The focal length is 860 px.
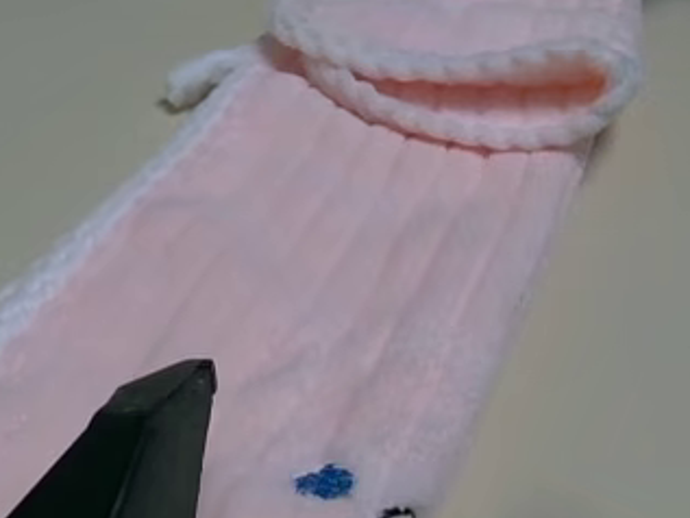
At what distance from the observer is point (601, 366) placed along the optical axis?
8.35 inches

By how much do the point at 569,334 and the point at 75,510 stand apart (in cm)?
16.2

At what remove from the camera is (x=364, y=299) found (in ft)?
0.724

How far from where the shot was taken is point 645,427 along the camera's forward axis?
0.198 metres

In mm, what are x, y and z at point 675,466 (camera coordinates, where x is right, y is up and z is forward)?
(75, -47, 189)

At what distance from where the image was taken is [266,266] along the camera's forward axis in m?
0.230

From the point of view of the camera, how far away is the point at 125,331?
8.33 inches

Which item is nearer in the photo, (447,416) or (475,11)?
(447,416)

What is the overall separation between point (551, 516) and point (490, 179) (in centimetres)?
11.3

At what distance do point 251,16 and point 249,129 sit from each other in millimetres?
99

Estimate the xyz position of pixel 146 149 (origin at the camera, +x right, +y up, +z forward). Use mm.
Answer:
(-64, 36, 285)

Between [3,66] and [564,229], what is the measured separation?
0.215 m

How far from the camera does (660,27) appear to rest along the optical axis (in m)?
0.355

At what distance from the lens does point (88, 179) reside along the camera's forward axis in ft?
0.892

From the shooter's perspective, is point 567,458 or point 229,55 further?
point 229,55

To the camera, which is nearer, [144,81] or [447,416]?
[447,416]

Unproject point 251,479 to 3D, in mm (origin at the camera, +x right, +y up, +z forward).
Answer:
(-19, -46, 177)

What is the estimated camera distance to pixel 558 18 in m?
0.286

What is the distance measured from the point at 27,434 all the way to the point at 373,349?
3.16 inches

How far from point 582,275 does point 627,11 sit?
4.72 inches

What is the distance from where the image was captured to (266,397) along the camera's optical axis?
0.639 ft
